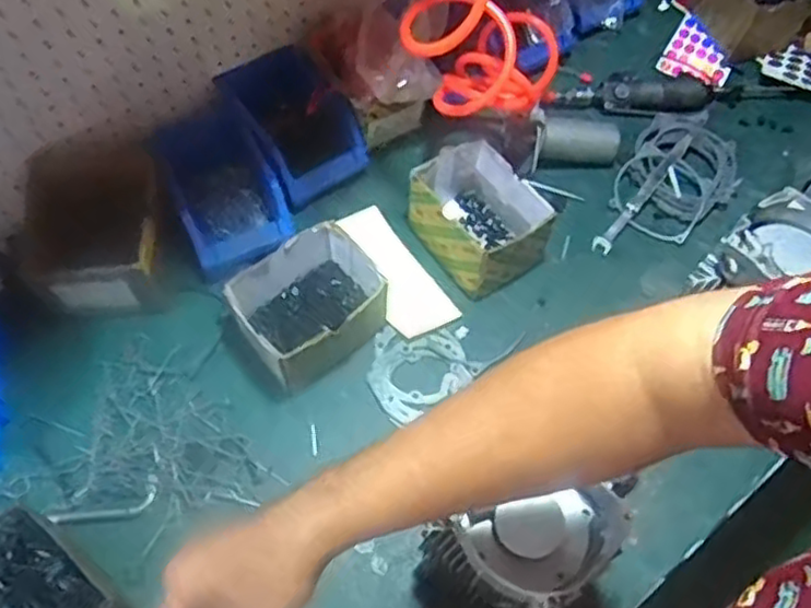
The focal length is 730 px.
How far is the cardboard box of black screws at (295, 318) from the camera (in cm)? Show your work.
Endpoints: (243, 352), (375, 265)
Real size ≈ 17.2 cm
Apparent size = √((375 − 243)² + (352 − 265)²) = 158 px
Depth = focal length × real size ÷ apparent size = 730 × 17.2 ÷ 158 = 79.5 cm
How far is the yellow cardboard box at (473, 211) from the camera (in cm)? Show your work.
Endpoints: (428, 159), (524, 275)
Real size ≈ 17.5 cm
Apparent size = √((524 − 428)² + (275 − 159)²) = 151 px
Depth = focal length × real size ÷ apparent size = 730 × 17.5 ÷ 151 = 84.6 cm
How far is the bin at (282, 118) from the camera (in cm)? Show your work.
Endpoints: (259, 56), (339, 185)
Real size ≈ 19.0 cm
Apparent size = √((339 − 259)² + (185 − 56)²) = 152 px
Depth = focal length × real size ÷ apparent size = 730 × 19.0 ÷ 152 = 91.2 cm
